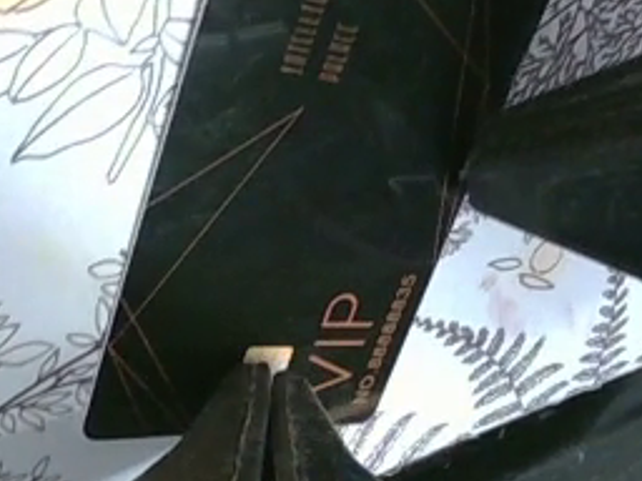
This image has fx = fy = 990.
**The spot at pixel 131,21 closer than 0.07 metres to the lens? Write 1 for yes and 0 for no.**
0

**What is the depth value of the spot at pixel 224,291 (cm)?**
~14.0 centimetres.

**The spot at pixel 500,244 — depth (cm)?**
~16.7 centimetres.

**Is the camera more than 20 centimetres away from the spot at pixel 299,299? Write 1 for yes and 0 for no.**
0

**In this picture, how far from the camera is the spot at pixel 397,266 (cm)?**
~15.6 centimetres.

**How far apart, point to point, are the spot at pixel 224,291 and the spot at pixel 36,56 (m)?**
~0.045 metres.

